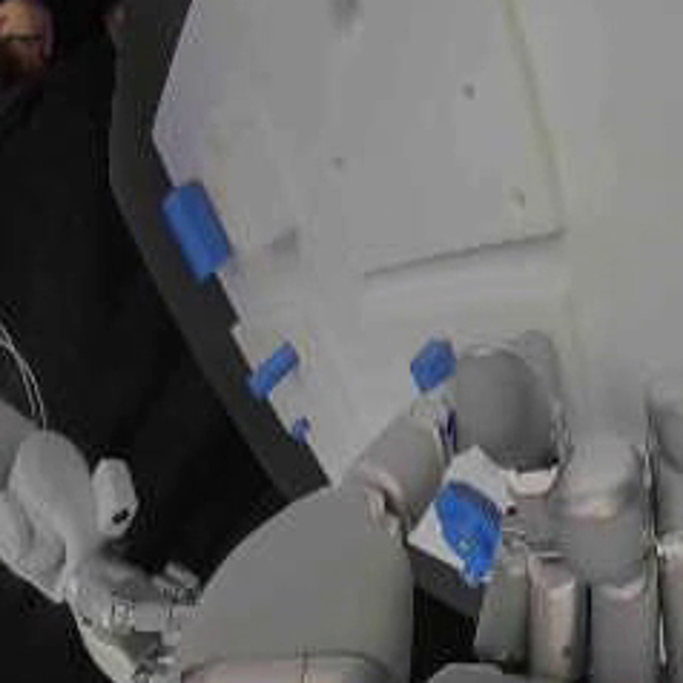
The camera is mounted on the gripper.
<question>What distance separates pixel (245,503) from the camera? Use a full sentence.</question>
<answer>The distance between the camera and pixel (245,503) comes out to 130.3cm.</answer>
<question>Would you say pixel (331,67) is behind the small blue plastic peg near (466,526), depth-wise, from the camera's view? (Y/N)</question>
<answer>N</answer>
<question>Pixel (598,119) vs pixel (423,133), which is nearer the lens? Use a full sentence.</question>
<answer>Of pixel (598,119) and pixel (423,133), the one in front from the camera's view is pixel (598,119).</answer>
<question>Is pixel (305,288) more in the foreground than pixel (242,291)? (Y/N)</question>
<answer>Y</answer>
<question>Straight-line distance, pixel (305,288) to the small blue plastic peg near (466,526)? Use a full sentence.</question>
<answer>From pixel (305,288) to the small blue plastic peg near (466,526) it is 15.4cm.</answer>
<question>How far does pixel (231,159) lie from the point of view of this shot? Use a full sentence.</question>
<answer>Looking through the camera, pixel (231,159) is about 23.4cm away.</answer>
